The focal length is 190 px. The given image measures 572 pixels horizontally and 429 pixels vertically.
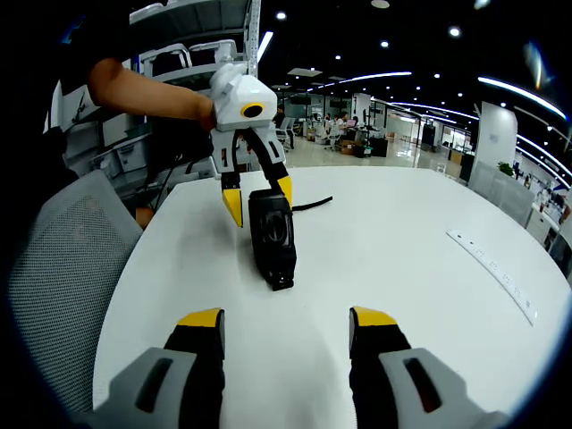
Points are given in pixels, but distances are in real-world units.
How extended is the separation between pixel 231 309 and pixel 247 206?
0.235 meters

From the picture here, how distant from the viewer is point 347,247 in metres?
0.260

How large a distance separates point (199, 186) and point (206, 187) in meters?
0.029

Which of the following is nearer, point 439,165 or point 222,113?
point 222,113

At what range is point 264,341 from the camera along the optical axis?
14.2 cm

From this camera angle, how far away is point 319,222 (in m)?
0.314

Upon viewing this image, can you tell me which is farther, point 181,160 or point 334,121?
point 334,121

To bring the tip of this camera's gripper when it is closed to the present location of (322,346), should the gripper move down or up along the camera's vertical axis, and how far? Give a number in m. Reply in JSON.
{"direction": "down", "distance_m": 0.049}

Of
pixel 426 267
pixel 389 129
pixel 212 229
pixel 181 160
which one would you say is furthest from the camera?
pixel 389 129

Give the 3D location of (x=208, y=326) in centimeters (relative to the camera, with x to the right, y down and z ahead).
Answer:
(-4.1, 5.3, 7.8)

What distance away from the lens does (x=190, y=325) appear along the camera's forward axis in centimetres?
7.6

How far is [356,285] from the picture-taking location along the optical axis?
199mm

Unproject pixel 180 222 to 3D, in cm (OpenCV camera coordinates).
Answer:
(-20.2, 0.5, 31.0)

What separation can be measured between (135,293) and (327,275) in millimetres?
245

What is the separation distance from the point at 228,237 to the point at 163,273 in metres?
0.115

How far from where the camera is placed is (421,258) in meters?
0.231

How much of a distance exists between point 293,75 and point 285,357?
253.84 inches

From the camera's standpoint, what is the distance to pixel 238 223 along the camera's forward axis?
0.741 feet

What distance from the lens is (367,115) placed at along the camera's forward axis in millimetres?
4604

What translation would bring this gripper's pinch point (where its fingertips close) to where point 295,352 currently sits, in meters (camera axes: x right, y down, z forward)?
(0.001, 0.052, 0.008)

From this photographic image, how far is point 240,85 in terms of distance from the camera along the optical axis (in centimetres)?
16.6

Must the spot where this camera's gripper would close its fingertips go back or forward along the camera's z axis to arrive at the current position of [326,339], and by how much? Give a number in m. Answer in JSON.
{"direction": "forward", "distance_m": 0.019}

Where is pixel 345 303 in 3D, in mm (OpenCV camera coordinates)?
(58, 87, 179)

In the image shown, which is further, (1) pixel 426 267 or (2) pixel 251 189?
(2) pixel 251 189

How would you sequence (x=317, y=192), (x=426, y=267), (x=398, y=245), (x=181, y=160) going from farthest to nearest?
(x=181, y=160) → (x=317, y=192) → (x=398, y=245) → (x=426, y=267)

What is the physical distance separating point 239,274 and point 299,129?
615.9 centimetres

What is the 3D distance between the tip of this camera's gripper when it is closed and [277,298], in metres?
0.066
